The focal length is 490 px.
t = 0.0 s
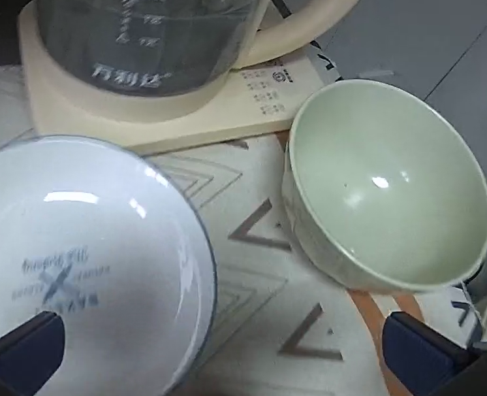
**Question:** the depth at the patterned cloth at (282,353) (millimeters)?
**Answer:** Around 281 millimeters.

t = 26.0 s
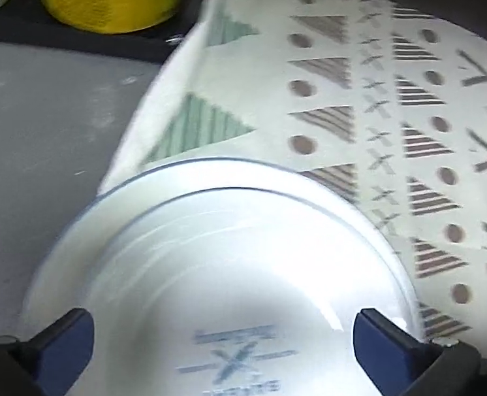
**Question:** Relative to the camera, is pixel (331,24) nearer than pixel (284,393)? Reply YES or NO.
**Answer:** NO.

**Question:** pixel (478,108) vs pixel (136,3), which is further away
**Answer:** Pixel (478,108).

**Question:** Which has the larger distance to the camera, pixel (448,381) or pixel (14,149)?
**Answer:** Pixel (14,149).

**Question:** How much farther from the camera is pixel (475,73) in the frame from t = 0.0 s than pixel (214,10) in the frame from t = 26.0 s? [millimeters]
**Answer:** 577 millimeters.

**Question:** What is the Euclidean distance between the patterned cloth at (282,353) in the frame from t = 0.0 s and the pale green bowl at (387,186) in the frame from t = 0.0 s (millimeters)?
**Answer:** Around 149 millimeters.

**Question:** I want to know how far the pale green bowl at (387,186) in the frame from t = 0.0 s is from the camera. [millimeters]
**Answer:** Around 353 millimeters.

